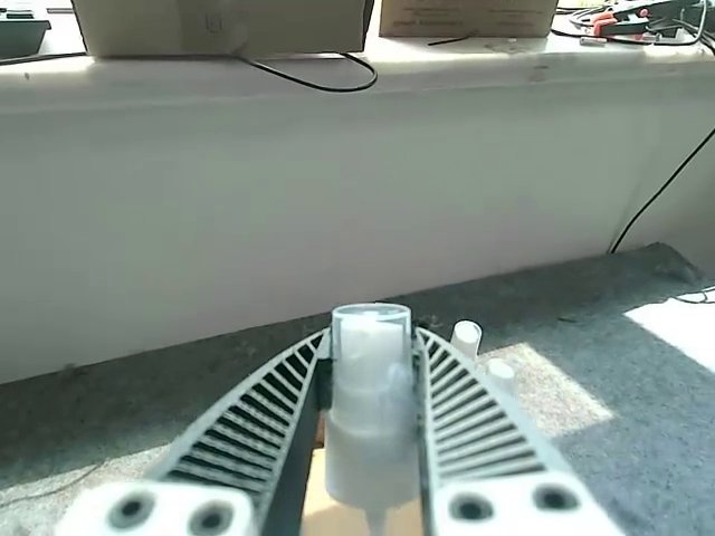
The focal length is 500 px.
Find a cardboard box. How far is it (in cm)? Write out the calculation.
Position in the image: (251, 28)
Endpoints: (80, 29), (365, 29)
Apparent size = 365 − 80 = 285 px
Physical size ≈ 17.4 cm
Distance from the camera = focal length × physical size ÷ apparent size = 500 × 17.4 ÷ 285 = 30.5 cm
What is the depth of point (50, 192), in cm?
36.9
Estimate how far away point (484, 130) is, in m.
0.489
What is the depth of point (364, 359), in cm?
12.4
